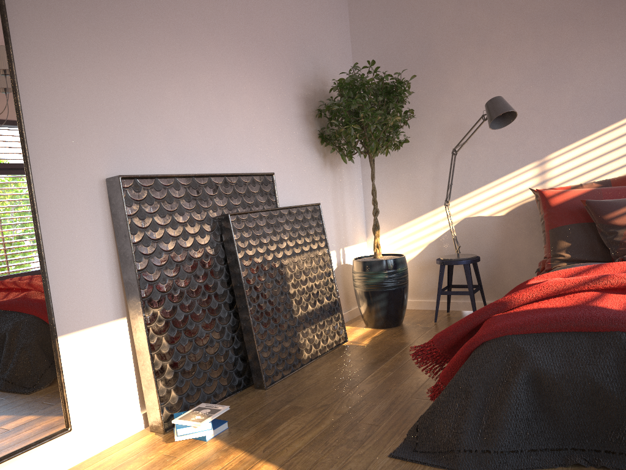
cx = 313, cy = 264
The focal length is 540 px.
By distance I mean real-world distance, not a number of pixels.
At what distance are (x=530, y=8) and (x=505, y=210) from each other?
4.87 ft

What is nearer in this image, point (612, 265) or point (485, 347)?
point (485, 347)

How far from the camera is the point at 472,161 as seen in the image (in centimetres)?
434

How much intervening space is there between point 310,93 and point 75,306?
2505 millimetres

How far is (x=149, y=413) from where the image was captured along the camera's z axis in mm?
2630

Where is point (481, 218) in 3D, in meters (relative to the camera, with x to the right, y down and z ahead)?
(1.36, -0.37, 4.37)

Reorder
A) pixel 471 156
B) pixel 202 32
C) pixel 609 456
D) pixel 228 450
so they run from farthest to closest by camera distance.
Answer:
pixel 471 156, pixel 202 32, pixel 228 450, pixel 609 456

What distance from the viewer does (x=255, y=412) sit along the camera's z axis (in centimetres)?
277

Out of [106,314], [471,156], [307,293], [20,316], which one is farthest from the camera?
[471,156]

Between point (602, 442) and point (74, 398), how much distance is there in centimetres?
214

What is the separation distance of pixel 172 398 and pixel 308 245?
4.75 feet

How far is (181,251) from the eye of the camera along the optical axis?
2803mm

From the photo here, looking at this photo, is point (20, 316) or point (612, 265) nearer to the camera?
point (20, 316)

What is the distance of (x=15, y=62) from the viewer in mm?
2176

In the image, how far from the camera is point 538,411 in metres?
2.04

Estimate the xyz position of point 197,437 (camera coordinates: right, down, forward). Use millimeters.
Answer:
(-535, 799, 2502)

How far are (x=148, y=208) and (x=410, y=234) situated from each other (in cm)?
264

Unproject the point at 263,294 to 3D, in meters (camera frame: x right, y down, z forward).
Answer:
(-0.29, 0.17, 3.20)

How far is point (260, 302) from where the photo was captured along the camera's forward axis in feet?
10.4

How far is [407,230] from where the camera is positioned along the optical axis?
15.4 feet

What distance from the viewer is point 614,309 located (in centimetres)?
207

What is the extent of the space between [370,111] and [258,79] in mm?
872

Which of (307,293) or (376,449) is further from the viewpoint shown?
(307,293)
